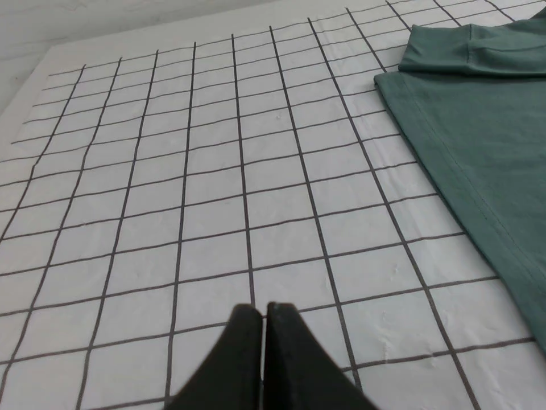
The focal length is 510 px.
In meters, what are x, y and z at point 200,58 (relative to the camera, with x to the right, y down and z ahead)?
(-0.085, -0.170, 0.598)

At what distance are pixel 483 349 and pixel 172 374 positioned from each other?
15.7 centimetres

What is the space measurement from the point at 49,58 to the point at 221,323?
54.5cm

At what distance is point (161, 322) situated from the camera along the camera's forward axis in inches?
11.74

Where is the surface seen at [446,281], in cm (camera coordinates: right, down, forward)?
(9.5, 4.2, 28.8)

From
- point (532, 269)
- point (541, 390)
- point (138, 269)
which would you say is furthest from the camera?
point (138, 269)

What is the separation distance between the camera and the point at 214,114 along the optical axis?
0.488 meters

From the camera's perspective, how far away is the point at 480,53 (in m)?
0.453

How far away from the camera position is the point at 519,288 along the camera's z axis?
274 millimetres

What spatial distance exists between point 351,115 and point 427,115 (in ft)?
0.208

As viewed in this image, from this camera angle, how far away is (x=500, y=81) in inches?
16.96

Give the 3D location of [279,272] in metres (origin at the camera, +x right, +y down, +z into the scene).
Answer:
(0.004, 0.041, 0.313)

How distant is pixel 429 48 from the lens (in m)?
0.478

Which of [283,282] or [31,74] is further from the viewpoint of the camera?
[31,74]

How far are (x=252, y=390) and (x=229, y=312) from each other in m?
0.219

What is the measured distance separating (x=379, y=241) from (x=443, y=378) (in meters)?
0.097

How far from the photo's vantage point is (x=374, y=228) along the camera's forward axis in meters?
0.330

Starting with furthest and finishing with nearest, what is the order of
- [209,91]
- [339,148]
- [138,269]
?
[209,91]
[339,148]
[138,269]

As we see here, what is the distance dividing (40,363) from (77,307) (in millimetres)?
41

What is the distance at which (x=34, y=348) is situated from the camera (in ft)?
0.980

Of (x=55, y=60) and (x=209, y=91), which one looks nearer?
(x=209, y=91)

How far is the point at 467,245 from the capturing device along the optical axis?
1.003ft

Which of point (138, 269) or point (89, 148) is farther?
point (89, 148)
